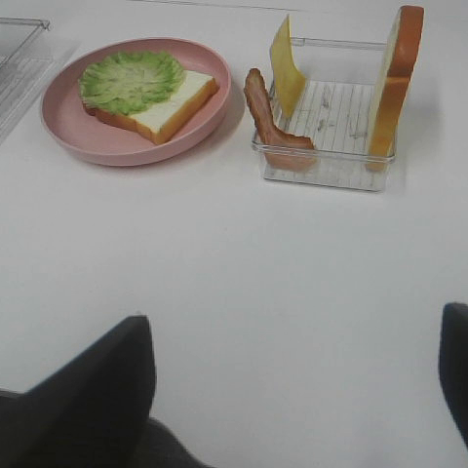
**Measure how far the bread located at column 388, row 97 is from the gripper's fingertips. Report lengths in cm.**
33.7 cm

